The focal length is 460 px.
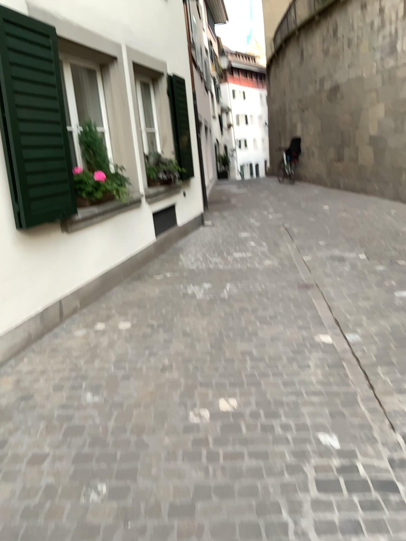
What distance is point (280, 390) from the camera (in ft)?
9.03

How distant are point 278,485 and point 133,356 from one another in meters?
1.55

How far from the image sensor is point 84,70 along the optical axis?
4.86 metres

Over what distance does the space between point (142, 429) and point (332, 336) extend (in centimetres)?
168

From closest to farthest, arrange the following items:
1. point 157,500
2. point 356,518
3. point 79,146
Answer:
1. point 356,518
2. point 157,500
3. point 79,146

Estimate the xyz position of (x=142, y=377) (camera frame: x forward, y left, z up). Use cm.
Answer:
(297, 39, -69)

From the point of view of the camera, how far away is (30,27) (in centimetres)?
336

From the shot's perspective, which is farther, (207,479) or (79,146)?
(79,146)

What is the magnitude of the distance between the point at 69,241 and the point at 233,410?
229 centimetres

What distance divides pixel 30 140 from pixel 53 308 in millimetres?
1344

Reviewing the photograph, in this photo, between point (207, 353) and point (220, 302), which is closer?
point (207, 353)

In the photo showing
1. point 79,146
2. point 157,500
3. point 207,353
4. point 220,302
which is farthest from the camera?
point 79,146

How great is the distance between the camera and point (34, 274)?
142 inches

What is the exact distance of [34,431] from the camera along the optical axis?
8.07 feet

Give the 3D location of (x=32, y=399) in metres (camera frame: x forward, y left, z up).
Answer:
(2.78, 1.02, -0.77)

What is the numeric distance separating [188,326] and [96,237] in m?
1.47

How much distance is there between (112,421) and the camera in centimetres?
251

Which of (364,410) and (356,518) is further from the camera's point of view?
(364,410)

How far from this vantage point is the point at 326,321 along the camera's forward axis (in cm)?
374

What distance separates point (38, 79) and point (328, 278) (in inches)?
126

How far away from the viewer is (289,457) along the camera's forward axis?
2.17 m

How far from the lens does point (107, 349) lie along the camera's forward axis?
3.41 metres

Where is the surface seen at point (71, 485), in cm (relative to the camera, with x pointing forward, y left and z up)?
(206, 58, -95)
